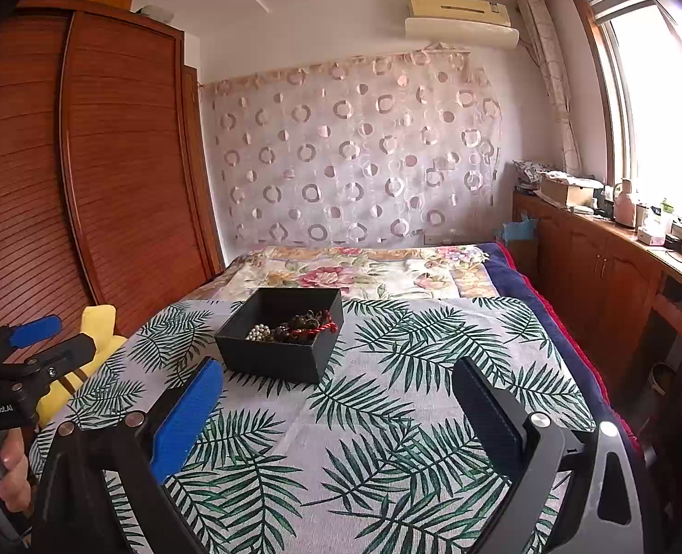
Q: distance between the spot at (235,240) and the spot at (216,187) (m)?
0.5 metres
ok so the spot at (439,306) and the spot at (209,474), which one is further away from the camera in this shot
the spot at (439,306)
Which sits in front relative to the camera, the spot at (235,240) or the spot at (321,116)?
the spot at (321,116)
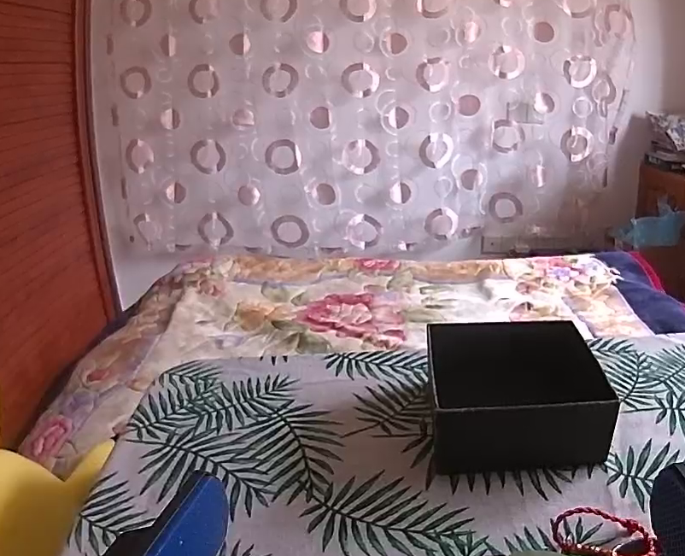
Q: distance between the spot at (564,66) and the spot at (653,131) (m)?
0.5 metres
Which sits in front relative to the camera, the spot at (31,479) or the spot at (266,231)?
the spot at (31,479)
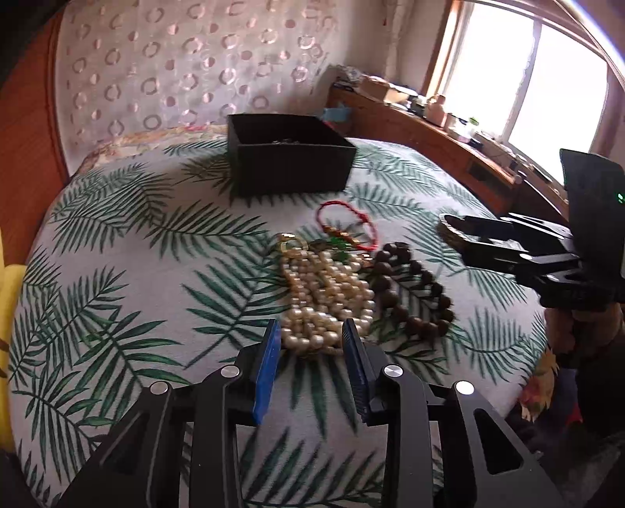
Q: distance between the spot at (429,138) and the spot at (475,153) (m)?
0.3 metres
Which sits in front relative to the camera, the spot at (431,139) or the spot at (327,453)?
the spot at (327,453)
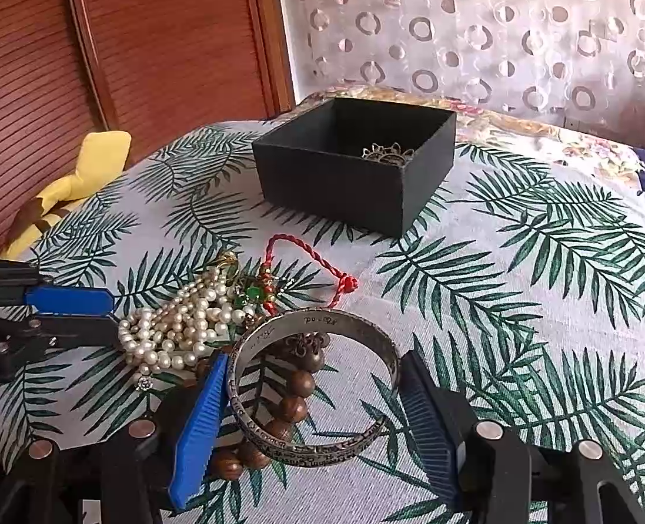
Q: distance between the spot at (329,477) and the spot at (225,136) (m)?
0.4 metres
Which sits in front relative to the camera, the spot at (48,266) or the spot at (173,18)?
the spot at (48,266)
